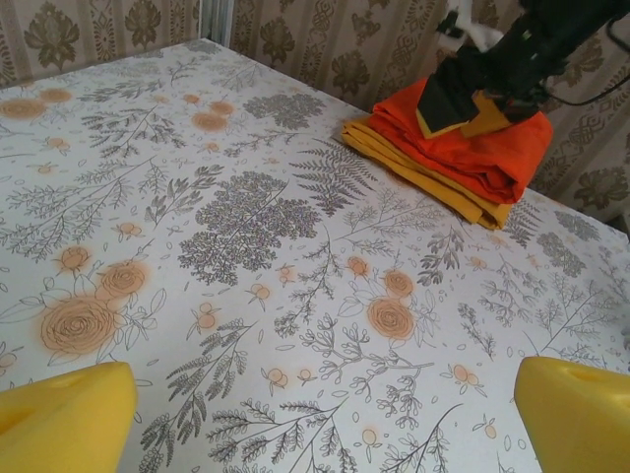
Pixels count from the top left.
* **sensor-to-mustard yellow t-shirt @ [433, 182] distance:** 44.7 cm.
* **camera depth of the point at [411, 57]:** 56.7 cm.
* **depth of the point at [584, 434]:** 7.2 cm.
* **the point at [306, 98] or the point at [11, 349] in front:** The point at [11, 349].
* **deeper of the point at [131, 216] and the point at [496, 267]:** The point at [496, 267].
* **camera depth of the point at [240, 389]:** 23.6 cm.
